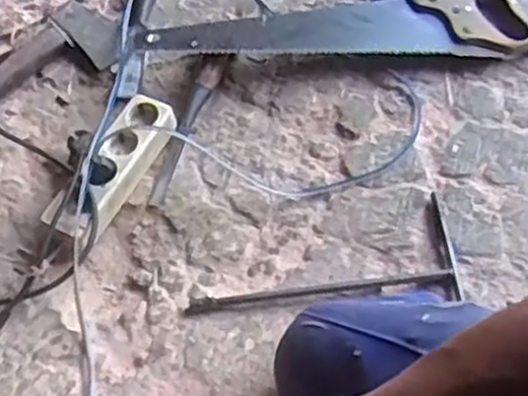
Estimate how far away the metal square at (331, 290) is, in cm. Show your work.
Opposite edges: (183, 310), (463, 291)
Actual size ≈ 30.0 cm
Apparent size = √((463 - 183)² + (310 - 291)²) = 281 px
Focal length ≈ 800 px
Depth = focal length × actual size / apparent size = 800 × 30.0 / 281 = 85.4 cm
